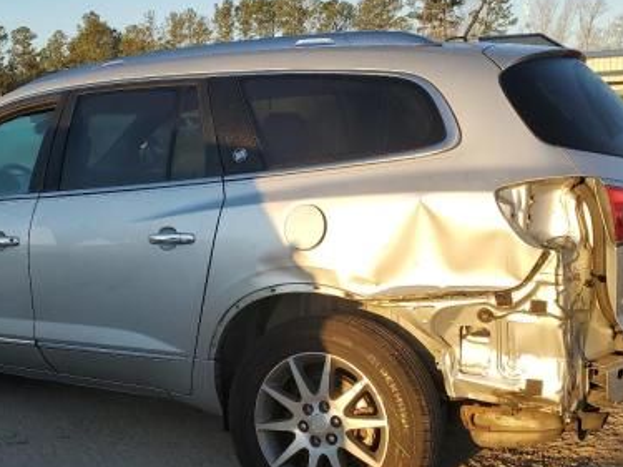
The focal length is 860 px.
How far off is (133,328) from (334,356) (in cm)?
101

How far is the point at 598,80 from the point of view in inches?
153

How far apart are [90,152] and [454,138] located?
1.75 m

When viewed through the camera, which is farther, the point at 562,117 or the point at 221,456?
the point at 221,456

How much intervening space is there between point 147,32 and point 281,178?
69315mm

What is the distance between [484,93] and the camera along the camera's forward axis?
129 inches

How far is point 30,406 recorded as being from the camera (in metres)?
4.79

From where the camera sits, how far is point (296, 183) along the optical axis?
3.40 meters

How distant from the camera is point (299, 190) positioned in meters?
3.37

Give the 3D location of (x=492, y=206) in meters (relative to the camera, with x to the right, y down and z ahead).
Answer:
(0.62, -0.09, 3.04)

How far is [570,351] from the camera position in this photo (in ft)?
9.86

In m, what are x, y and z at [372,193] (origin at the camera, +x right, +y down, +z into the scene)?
(0.22, -0.15, 3.22)

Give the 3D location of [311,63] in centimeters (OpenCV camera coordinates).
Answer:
(0, -69, 356)

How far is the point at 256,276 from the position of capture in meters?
3.38

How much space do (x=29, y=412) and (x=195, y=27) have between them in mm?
68345

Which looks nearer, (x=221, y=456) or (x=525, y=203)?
(x=525, y=203)

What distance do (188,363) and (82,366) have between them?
0.66m

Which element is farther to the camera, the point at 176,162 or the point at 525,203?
the point at 176,162

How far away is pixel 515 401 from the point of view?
10.1 feet

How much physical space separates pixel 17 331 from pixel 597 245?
267 centimetres

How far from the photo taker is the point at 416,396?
10.3 feet
